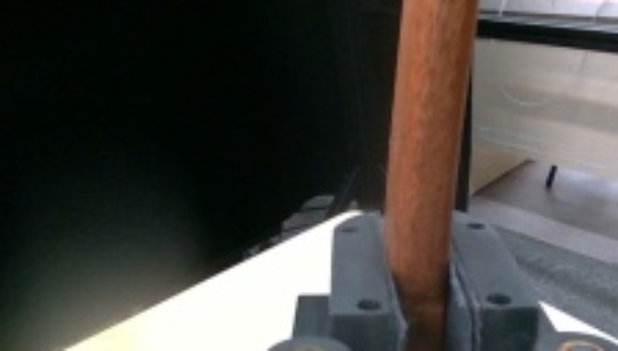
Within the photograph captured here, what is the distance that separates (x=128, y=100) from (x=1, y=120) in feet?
0.88

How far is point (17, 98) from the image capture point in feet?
4.29

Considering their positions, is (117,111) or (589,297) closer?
(117,111)

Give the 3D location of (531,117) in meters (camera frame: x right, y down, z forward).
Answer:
(0.656, -0.170, 1.741)

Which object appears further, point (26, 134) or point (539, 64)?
point (539, 64)

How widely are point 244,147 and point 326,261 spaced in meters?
0.98

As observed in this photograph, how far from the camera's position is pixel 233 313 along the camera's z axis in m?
0.65

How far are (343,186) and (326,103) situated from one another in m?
0.27

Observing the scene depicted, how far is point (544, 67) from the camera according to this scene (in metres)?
1.65

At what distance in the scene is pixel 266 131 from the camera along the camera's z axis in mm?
1689

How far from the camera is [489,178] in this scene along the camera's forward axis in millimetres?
2192

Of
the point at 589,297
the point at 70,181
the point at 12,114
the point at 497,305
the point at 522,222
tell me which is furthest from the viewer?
the point at 522,222

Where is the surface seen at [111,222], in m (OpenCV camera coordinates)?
(-0.474, 0.117, 1.489)

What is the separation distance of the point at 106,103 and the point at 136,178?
0.631ft

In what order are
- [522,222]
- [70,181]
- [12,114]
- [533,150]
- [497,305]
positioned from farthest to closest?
[522,222]
[533,150]
[70,181]
[12,114]
[497,305]

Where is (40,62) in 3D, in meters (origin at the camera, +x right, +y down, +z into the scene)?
(-0.558, -0.233, 1.318)

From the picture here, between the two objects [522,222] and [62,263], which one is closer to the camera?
[62,263]

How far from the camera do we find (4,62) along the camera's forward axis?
127.9cm

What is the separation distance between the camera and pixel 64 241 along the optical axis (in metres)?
1.44

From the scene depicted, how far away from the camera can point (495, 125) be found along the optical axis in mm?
1857

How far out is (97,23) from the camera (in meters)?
1.37

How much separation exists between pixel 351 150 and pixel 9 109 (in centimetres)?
88.4

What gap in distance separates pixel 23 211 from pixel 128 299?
13.77 inches
